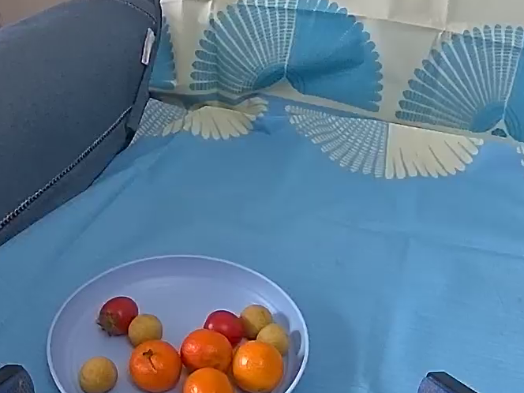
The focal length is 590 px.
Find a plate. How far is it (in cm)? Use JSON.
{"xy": [170, 278], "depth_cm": 49.3}
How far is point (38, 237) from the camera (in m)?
0.528
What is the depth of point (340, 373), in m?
0.419
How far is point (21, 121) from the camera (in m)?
0.541
